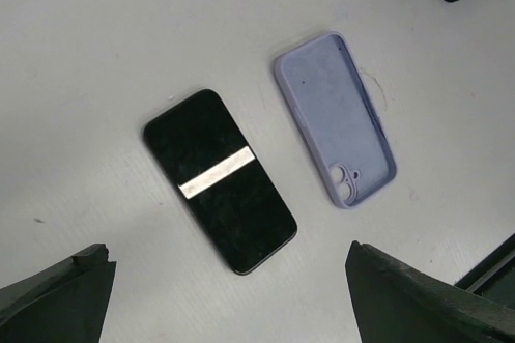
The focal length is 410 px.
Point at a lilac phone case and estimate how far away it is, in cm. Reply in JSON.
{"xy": [320, 83], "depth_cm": 36.3}
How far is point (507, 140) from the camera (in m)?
0.452
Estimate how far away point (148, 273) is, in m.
0.320
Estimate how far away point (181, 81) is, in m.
0.322
